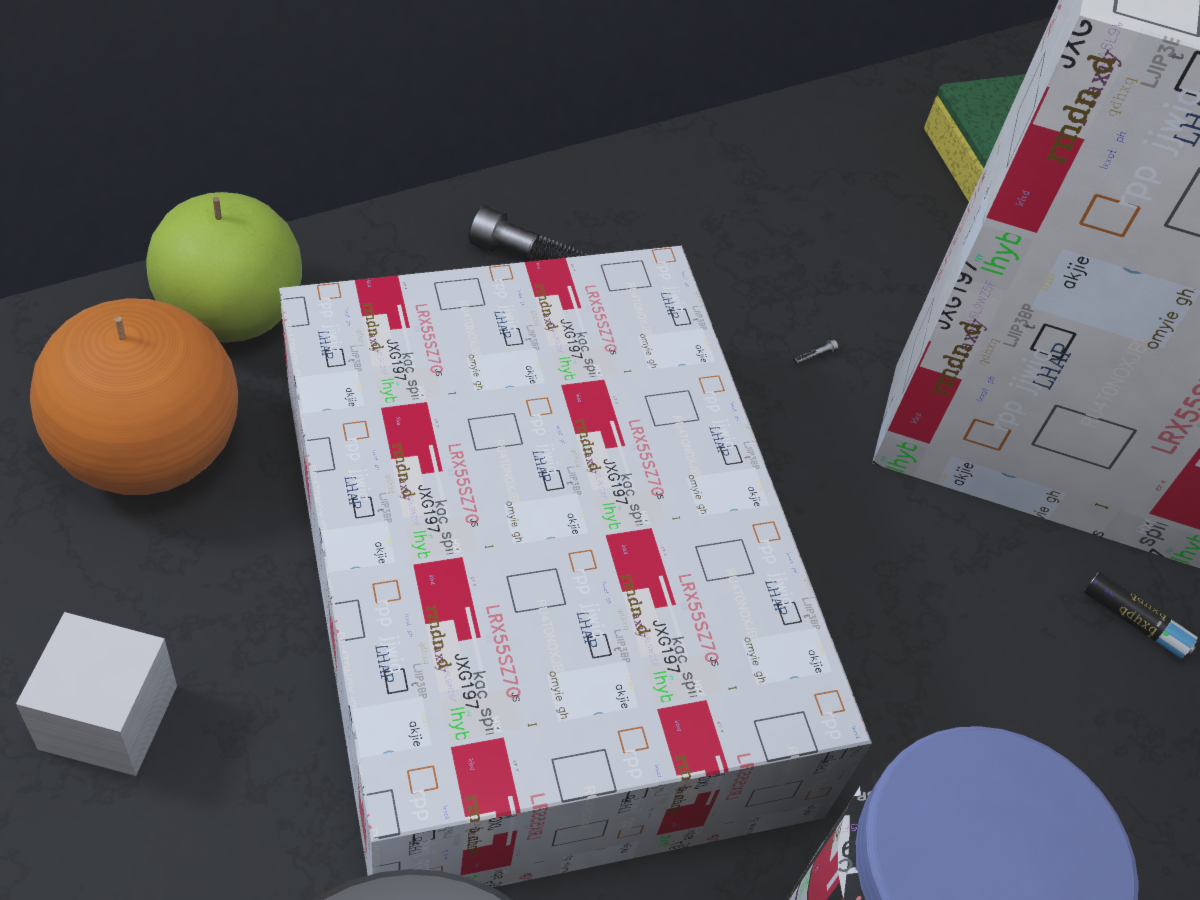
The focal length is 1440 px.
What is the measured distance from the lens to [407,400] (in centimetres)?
51.1

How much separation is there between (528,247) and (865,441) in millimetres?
169

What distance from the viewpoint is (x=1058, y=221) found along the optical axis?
0.476 meters

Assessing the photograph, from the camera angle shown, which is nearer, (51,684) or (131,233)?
(51,684)

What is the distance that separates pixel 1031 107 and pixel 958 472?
175 mm

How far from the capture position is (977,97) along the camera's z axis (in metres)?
0.704

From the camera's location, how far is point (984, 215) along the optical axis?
49.0 cm

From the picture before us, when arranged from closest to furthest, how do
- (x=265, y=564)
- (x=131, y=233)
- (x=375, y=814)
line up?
(x=375, y=814), (x=265, y=564), (x=131, y=233)

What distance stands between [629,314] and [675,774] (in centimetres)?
18.6

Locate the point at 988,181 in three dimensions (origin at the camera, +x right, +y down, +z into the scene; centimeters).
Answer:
(13.8, -9.5, 51.1)

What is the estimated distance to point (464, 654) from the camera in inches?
17.90

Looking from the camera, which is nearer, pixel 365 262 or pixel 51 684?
pixel 51 684

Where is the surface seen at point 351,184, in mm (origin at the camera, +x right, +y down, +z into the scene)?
(-174, -186, 1010)

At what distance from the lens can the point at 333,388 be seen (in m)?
0.510

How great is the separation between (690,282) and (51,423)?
24.1 centimetres

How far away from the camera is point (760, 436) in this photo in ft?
1.974

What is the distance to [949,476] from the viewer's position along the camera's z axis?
590mm

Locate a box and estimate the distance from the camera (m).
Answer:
(555, 571), 0.477 m

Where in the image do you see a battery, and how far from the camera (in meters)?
[1141, 615], 0.560 meters
